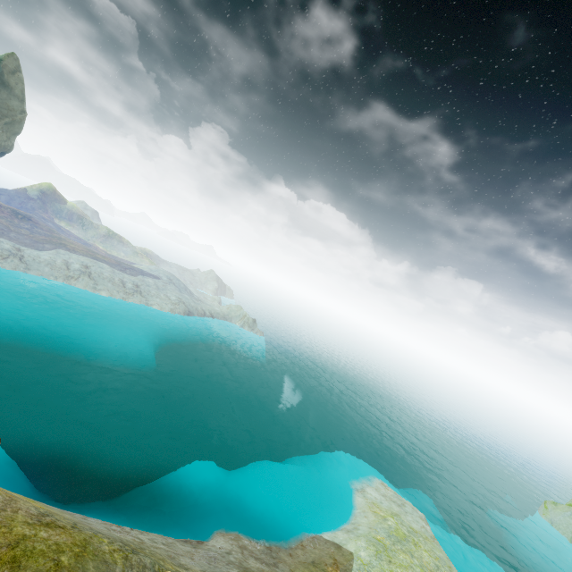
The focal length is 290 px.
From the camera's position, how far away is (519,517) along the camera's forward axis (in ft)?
149

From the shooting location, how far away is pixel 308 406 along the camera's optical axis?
63438 mm

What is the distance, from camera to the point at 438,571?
56.2 ft

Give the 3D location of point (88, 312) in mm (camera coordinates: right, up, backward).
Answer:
(-25625, -3428, -37188)

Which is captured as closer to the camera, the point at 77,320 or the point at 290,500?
the point at 290,500

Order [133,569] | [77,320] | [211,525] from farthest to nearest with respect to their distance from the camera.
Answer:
[77,320] → [211,525] → [133,569]

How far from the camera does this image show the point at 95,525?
9.59 meters

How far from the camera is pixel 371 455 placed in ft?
178

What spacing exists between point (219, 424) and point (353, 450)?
27773mm

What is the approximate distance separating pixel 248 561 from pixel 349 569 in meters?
6.01

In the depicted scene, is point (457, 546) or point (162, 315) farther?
point (162, 315)

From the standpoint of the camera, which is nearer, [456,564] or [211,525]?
[211,525]

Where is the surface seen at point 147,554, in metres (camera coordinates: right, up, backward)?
(-3.78, -7.36, -7.84)

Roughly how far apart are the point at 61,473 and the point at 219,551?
21453mm

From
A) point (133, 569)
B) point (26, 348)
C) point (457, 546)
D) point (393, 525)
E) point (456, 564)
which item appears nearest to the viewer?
point (133, 569)

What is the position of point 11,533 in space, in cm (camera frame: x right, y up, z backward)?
(-504, -453, -525)

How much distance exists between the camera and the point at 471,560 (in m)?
22.2

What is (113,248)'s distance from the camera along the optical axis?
6694 centimetres

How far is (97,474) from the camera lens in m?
26.2

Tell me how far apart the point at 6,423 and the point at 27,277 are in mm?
18105

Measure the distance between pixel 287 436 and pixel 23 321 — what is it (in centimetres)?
3811

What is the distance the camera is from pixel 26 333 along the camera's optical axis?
2958 cm

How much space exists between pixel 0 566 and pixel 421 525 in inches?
1034
